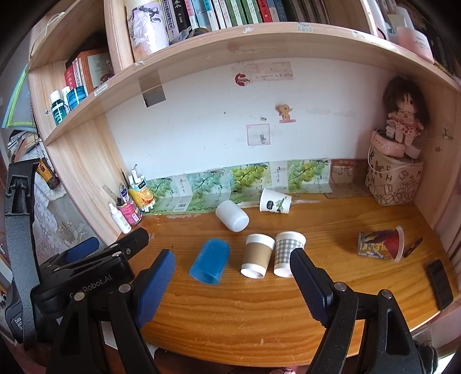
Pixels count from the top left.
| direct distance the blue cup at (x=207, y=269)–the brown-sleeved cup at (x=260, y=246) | 0.123 metres |
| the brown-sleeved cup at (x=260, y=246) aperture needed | 0.056 metres |
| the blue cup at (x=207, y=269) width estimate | 0.066 metres |
